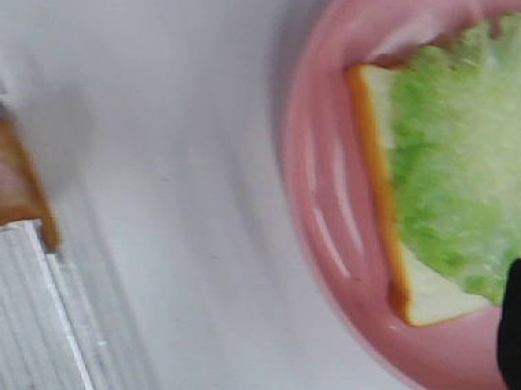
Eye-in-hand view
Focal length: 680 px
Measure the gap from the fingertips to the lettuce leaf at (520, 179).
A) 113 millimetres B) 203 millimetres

B

